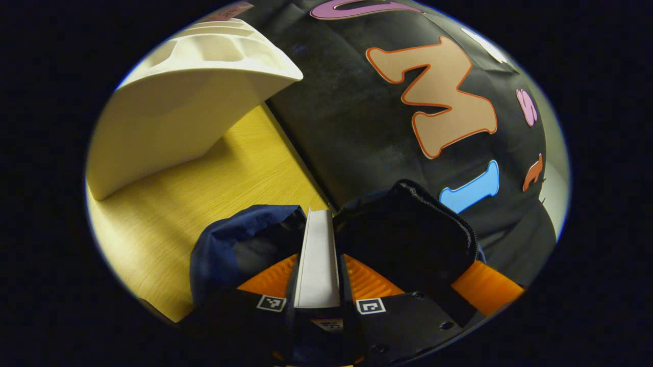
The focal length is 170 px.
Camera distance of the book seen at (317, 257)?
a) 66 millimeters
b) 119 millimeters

b

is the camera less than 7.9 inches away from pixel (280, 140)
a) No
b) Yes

a

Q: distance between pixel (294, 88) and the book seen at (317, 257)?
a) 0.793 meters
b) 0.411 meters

b

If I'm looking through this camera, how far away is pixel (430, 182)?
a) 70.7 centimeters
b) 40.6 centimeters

b

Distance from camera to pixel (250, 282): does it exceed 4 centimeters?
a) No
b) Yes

b

